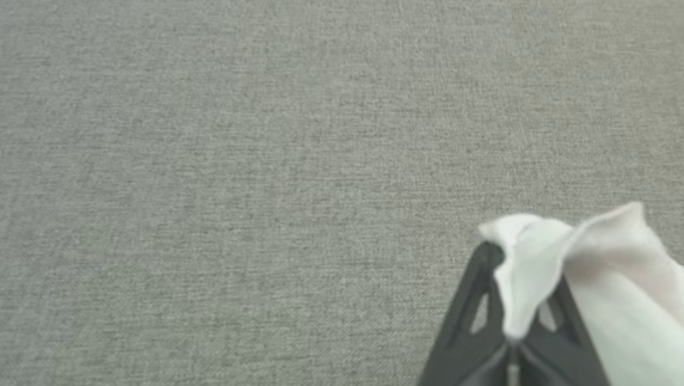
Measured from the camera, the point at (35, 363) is 6.4 inches away.
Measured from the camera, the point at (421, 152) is 7.8 inches away.
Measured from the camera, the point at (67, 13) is 10.3 inches away.
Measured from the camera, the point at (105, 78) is 9.1 inches away.
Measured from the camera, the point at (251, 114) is 8.5 inches away.
